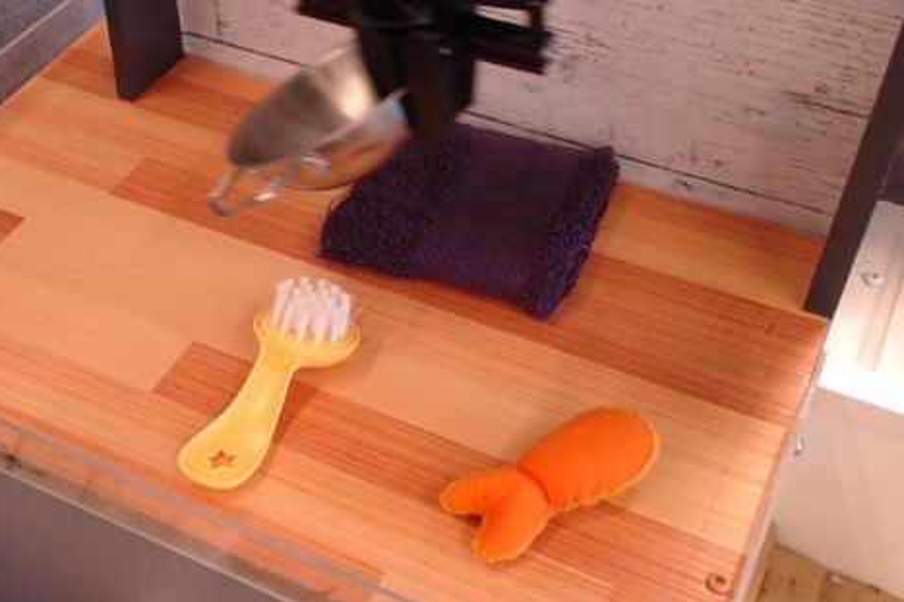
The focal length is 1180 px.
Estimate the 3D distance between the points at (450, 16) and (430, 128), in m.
0.048
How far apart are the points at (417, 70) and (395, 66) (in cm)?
1.6
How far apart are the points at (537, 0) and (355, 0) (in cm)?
7.0
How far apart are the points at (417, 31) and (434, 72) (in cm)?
1.5
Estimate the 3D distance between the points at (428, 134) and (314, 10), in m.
0.061
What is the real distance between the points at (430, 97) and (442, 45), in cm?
2.5
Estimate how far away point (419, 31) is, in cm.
39.3
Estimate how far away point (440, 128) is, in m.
0.423
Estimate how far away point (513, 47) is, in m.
0.386
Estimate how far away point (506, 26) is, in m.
0.392
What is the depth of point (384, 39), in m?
0.406
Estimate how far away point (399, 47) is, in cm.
41.7
